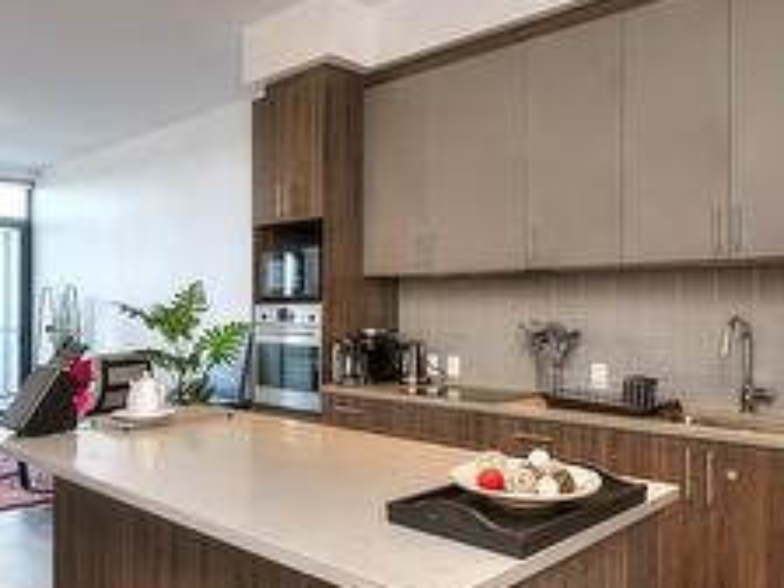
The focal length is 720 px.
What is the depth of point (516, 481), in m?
1.399
